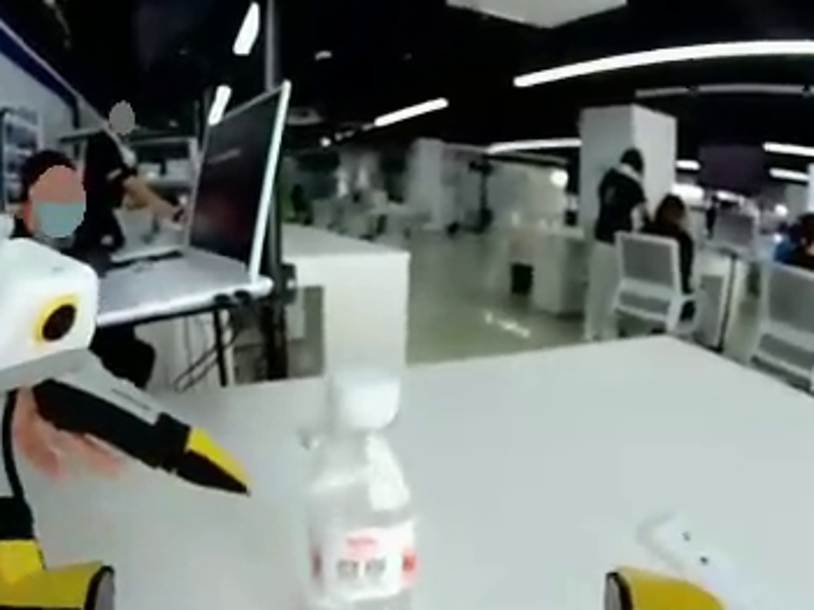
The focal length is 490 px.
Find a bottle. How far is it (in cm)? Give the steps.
Pixel: (359, 511)
Edges: (308, 512), (412, 512)
Apparent size = 412 - 308 = 104 px
Physical size ≈ 5.0 cm
Depth = focal length · physical size / apparent size = 490 · 5.0 / 104 = 23.6 cm
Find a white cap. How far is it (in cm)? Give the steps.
Pixel: (359, 394)
Edges: (329, 399), (398, 399)
Apparent size = 398 - 329 = 69 px
Physical size ≈ 3.0 cm
Depth = focal length · physical size / apparent size = 490 · 3.0 / 69 = 21.3 cm
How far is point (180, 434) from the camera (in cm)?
27.6
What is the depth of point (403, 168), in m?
4.923
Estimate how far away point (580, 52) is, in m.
3.663
